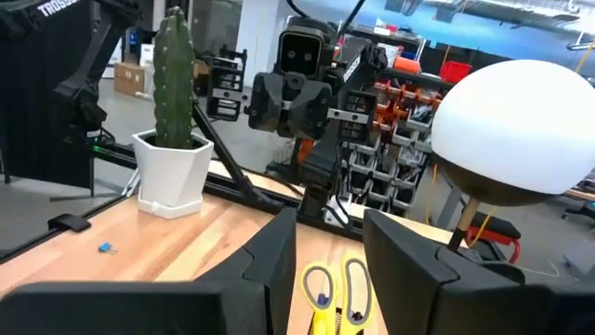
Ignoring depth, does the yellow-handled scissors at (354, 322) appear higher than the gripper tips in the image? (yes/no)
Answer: No.
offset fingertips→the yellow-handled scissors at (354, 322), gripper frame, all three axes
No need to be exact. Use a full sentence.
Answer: The TCP reaches the yellow-handled scissors at (354, 322) after a tool-frame translation of 45 mm right, 191 mm down and 129 mm forward.
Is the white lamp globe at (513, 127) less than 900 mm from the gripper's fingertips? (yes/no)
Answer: yes
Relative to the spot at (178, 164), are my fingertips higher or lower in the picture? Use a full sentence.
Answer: In the picture, the fingertips appear lower than the spot at (178, 164).
